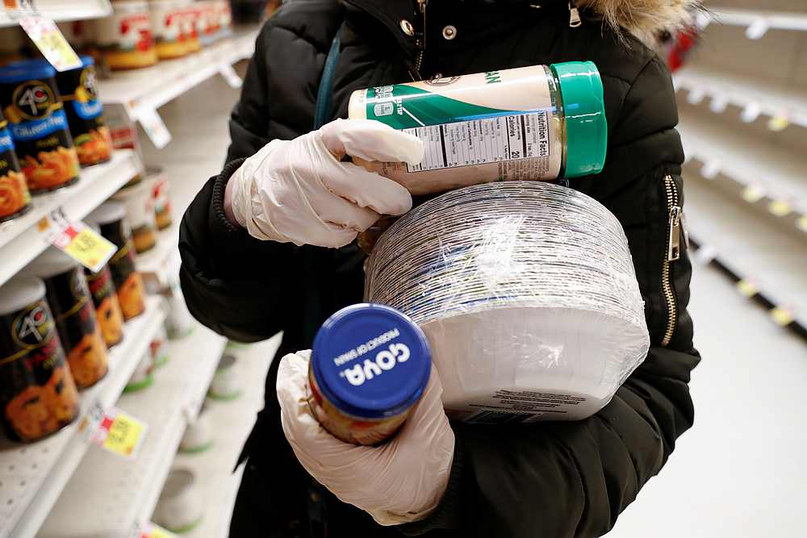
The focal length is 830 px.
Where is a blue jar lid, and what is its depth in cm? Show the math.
Location: (370, 361)
Endpoints: (314, 339), (425, 384)
Span in the image = √((425 - 314)² + (384 - 339)²) = 120 px
Actual span ≈ 7.0 cm
Distance = focal length · actual span / span in the image = 830 · 7.0 / 120 = 48.4 cm
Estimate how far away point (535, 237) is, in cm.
56.4
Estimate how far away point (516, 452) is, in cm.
61.0
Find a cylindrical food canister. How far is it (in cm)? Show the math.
Location: (494, 124)
Endpoints: (351, 117), (603, 119)
Span in the image = √((603 - 351)² + (119 - 117)²) = 252 px
Actual span ≈ 17.5 cm
Distance = focal length · actual span / span in the image = 830 · 17.5 / 252 = 57.6 cm
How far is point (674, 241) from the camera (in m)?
0.684
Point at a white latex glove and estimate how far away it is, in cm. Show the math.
Location: (321, 184)
Endpoints: (227, 211), (421, 153)
Span in the image = √((421 - 227)² + (211 - 153)²) = 202 px
Actual span ≈ 14.9 cm
Distance = focal length · actual span / span in the image = 830 · 14.9 / 202 = 61.2 cm
